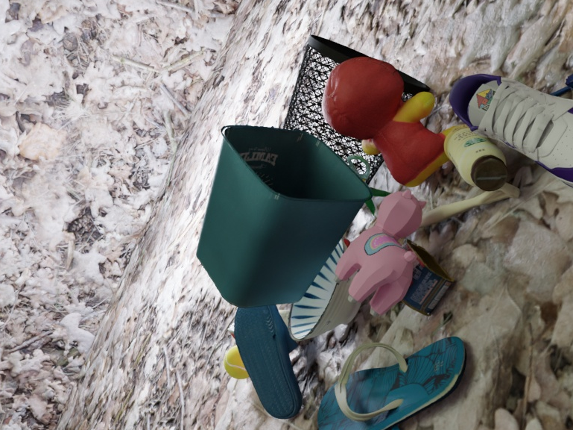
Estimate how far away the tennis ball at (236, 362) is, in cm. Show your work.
Edges: (231, 346), (244, 379)
Real span across the view: about 6.7 cm
Apparent span = sqrt((244 - 231)^2 + (379 - 346)^2) = 35 px
Focal length: about 680 px
Depth = focal length * real span / apparent span = 680 * 6.7 / 35 = 130.2 cm
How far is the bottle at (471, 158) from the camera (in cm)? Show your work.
Edges: (454, 126), (499, 189)
Real span across the view: about 9.8 cm
Apparent span = sqrt((499 - 454)^2 + (189 - 126)^2) = 77 px
Depth = focal length * real span / apparent span = 680 * 9.8 / 77 = 86.5 cm
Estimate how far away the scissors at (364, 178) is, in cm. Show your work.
Edges: (348, 155), (374, 215)
Real span across the view: about 10.5 cm
Apparent span = sqrt((374 - 348)^2 + (215 - 155)^2) = 65 px
Depth = focal length * real span / apparent span = 680 * 10.5 / 65 = 109.8 cm
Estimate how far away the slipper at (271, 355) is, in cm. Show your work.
Edges: (252, 307), (292, 417)
Real span across the view: about 19.4 cm
Apparent span = sqrt((292 - 252)^2 + (417 - 307)^2) = 117 px
Depth = focal length * real span / apparent span = 680 * 19.4 / 117 = 112.8 cm
